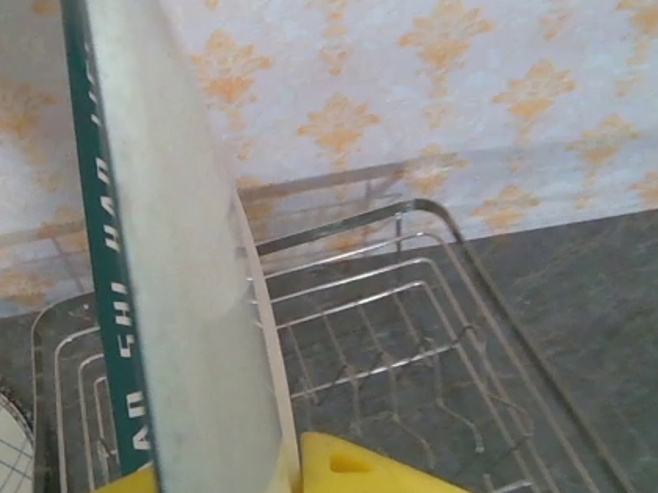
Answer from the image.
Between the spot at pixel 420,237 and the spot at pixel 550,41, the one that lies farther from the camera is the spot at pixel 420,237.
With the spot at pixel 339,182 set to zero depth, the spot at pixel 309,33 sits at -109mm.
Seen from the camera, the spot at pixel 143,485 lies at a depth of 72mm.
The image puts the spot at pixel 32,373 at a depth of 502mm.
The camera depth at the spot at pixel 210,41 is 367mm.
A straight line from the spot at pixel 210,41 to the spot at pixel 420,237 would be 272mm long.
